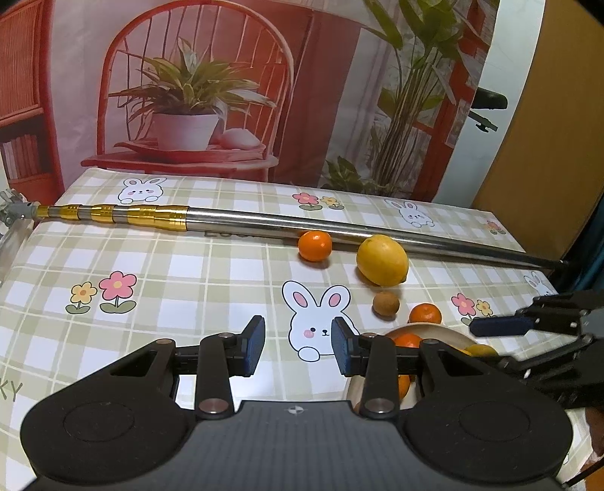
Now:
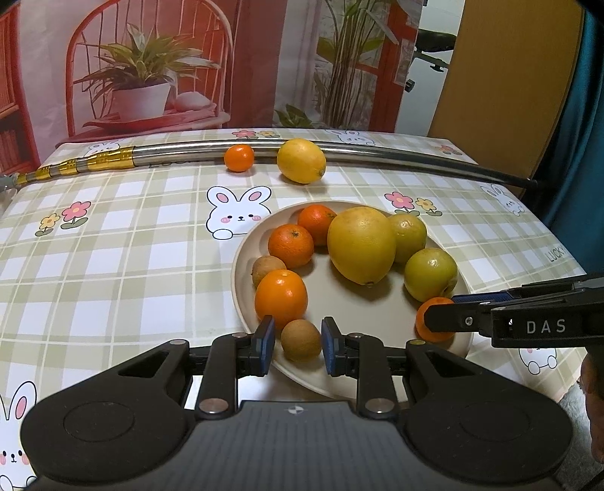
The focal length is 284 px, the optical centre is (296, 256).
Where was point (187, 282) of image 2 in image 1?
hidden
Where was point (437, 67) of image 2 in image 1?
[482, 126]
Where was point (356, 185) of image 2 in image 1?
[426, 286]
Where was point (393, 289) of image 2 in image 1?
hidden
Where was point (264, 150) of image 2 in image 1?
[338, 236]
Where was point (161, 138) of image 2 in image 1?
[213, 188]
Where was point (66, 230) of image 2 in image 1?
[108, 312]
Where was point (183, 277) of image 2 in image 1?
hidden
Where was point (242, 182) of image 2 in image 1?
[318, 277]
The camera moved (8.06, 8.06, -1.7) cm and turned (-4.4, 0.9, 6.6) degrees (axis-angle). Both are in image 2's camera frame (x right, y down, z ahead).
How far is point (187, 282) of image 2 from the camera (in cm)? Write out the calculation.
In image 1: hidden, so can't triangulate
Depth ~ 20.2 cm
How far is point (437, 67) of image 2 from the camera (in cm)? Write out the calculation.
In image 1: (482, 126)
Lens distortion: too large to triangulate
Depth ~ 72.0 cm
